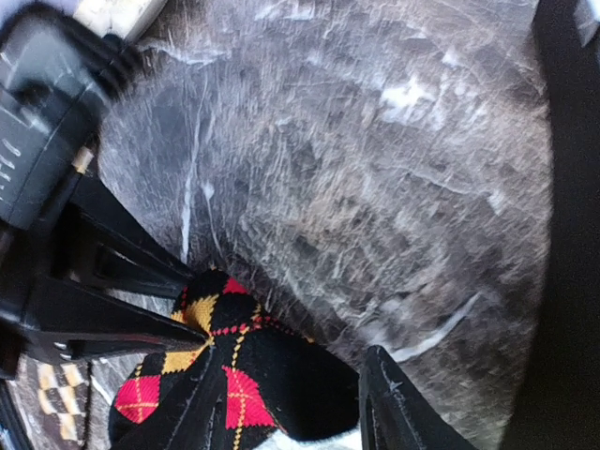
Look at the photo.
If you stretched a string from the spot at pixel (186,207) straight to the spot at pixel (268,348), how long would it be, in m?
0.093m
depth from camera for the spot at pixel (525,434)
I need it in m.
0.078m
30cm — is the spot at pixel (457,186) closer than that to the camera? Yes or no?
Yes
